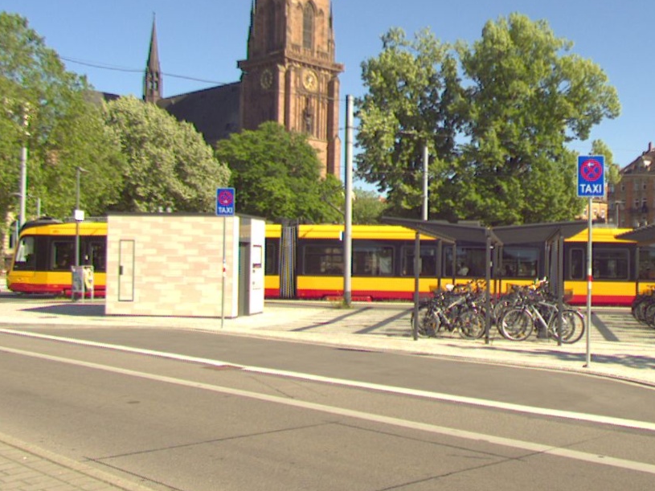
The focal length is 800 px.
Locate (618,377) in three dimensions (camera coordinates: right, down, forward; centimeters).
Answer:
(405, 179, 1076)

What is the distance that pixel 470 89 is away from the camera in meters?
67.7

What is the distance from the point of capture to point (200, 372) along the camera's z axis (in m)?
12.2

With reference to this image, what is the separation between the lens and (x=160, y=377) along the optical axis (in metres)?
11.4

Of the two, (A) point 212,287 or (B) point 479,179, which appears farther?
(B) point 479,179

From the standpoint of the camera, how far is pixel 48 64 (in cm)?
6825

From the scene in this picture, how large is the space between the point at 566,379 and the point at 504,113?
5018 cm

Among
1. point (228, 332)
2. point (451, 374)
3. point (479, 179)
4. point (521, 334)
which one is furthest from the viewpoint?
point (479, 179)

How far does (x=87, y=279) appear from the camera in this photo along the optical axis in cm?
2938

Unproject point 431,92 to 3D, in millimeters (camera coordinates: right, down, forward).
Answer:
(8998, -12749, 68022)

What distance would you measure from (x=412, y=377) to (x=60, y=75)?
209ft

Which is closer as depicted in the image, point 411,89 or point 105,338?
point 105,338

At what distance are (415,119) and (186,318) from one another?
42092 millimetres

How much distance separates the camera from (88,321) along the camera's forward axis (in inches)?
889

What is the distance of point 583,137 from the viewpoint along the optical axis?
59.2m

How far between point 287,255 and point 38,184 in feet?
126

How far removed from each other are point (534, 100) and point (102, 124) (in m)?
39.2

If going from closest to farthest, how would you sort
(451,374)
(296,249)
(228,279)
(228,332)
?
(451,374)
(228,332)
(228,279)
(296,249)

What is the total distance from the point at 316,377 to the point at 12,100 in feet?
198

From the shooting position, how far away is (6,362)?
1331 centimetres

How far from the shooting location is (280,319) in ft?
79.5

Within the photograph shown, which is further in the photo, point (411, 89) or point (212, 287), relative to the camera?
point (411, 89)

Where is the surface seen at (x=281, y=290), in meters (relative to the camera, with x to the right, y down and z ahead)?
(-1.84, 1.82, 34.26)
